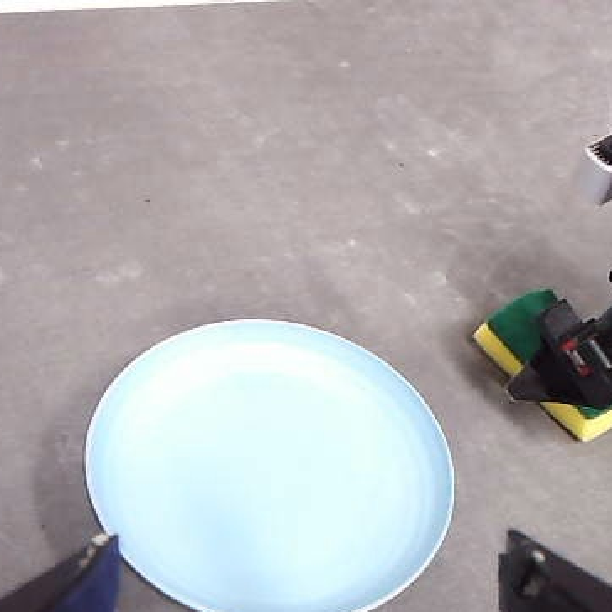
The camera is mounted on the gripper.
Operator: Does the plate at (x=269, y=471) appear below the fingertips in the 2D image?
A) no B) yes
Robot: A) no
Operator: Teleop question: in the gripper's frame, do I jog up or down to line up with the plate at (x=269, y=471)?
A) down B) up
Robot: A) down
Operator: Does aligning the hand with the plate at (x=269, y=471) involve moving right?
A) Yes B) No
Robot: B) No
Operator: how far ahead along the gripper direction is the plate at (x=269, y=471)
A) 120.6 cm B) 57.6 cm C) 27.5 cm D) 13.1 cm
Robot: C) 27.5 cm
